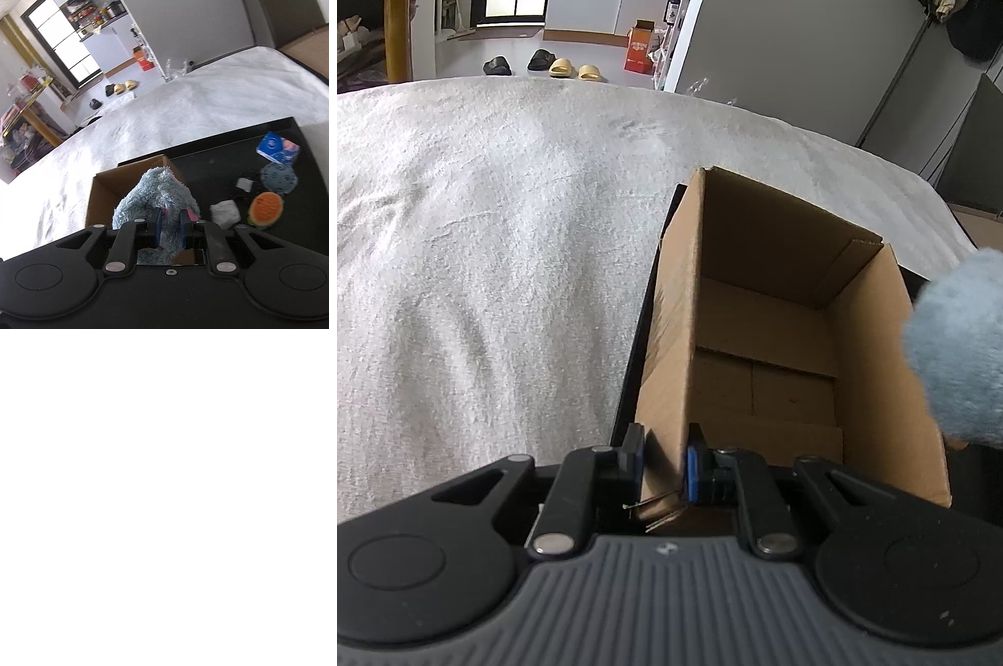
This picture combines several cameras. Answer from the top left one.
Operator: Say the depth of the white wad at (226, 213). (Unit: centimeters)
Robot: 25.9 cm
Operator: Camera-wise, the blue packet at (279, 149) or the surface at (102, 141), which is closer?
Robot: The blue packet at (279, 149)
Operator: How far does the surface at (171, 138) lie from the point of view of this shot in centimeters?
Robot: 45.1 cm
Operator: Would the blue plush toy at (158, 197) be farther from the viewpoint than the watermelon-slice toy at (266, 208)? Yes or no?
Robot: No
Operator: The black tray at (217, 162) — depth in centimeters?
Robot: 34.0 cm
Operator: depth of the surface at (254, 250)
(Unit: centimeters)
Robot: 6.6 cm
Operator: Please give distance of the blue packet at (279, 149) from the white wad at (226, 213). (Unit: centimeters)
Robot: 14.1 cm
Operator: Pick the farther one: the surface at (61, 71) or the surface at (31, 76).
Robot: The surface at (61, 71)
